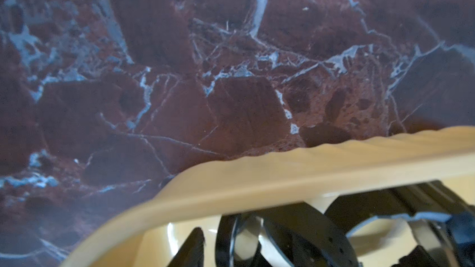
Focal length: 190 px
What is the Euclidean distance from the gripper fingertips to the black watch at pixel (232,250) in meters?
=> 0.014 meters
